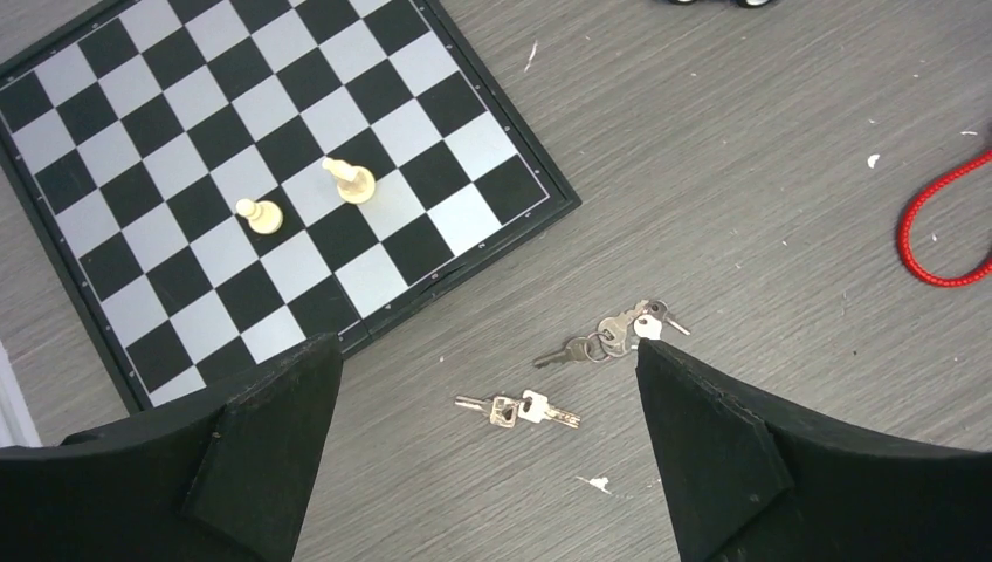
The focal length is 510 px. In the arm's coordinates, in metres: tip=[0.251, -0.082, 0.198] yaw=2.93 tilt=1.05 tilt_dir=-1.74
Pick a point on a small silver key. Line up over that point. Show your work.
Small silver key: pixel (659, 310)
Spot straight below the gripper: (510, 359)
Error right in the picture ≈ 0.098 m
Error up in the picture ≈ 0.031 m
Picture right, in the arm's axes = (cos(yaw), sin(yaw)) = (cos(2.93), sin(2.93)) = (-0.978, 0.210)
Picture up, in the arm's axes = (-sin(yaw), cos(yaw)) = (-0.210, -0.978)
Move = error right × picture right + error up × picture up = 0.098 × (-0.978, 0.210) + 0.031 × (-0.210, -0.978) = (-0.102, -0.010) m
Goal = tip + move = (0.251, -0.082) + (-0.102, -0.010) = (0.149, -0.092) m
Distance to move = √((-0.102)² + (-0.010)²) = 0.102 m
Lined up already (within 0.02 m)? 0.102 ≥ 0.02, so no
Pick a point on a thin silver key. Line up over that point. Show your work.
Thin silver key: pixel (573, 354)
Spot straight below the gripper: (510, 359)
Error right in the picture ≈ 0.041 m
Error up in the picture ≈ 0.003 m
Picture right, in the arm's axes = (cos(yaw), sin(yaw)) = (cos(2.93), sin(2.93)) = (-0.978, 0.210)
Picture up, in the arm's axes = (-sin(yaw), cos(yaw)) = (-0.210, -0.978)
Move = error right × picture right + error up × picture up = 0.041 × (-0.978, 0.210) + 0.003 × (-0.210, -0.978) = (-0.041, 0.006) m
Goal = tip + move = (0.251, -0.082) + (-0.041, 0.006) = (0.210, -0.076) m
Distance to move = √((-0.041)² + 0.006²) = 0.041 m
Lined up already (within 0.02 m)? 0.041 ≥ 0.02, so no
